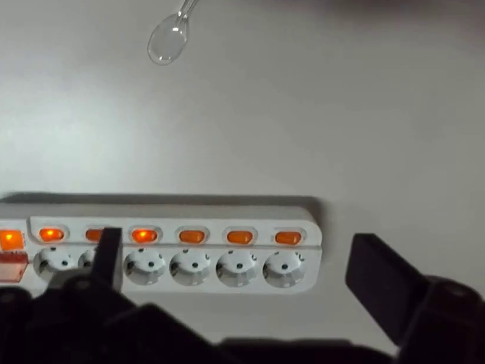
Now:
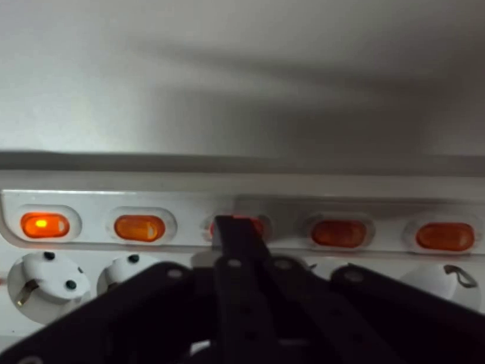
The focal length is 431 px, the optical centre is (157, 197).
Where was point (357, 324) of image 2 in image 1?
on the gripper
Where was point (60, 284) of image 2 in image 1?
[59, 262]
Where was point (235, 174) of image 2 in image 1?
[147, 205]
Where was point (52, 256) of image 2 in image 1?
[54, 249]
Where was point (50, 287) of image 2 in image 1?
[53, 264]
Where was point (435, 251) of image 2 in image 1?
[235, 244]
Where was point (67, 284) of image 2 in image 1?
[63, 262]
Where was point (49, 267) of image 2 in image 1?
[53, 254]
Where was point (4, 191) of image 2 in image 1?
[31, 217]
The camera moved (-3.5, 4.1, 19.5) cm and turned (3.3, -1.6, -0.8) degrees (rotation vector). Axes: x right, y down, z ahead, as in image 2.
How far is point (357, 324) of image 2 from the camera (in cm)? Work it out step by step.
In image 1: it moves with the camera, so can't triangulate
Depth ≈ 9.4 cm
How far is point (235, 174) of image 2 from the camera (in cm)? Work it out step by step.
In image 1: (147, 205)
Lens distortion: small
Corrected for the turn = (147, 205) rotated by (-3.3, 1.6, 0.8) degrees = (159, 230)
Disparity in x = 159 − 235 = -76 px
Pixels from centre = 159 − 157 = 2 px
Depth = (focal length × move right − pixels from centre × move ahead) / disparity = (431 × (-3.5) − 2 × 19.5) / (-76) = (-1508.5 − 39) / (-76) = -1547.5 / (-76) = 20.4 cm
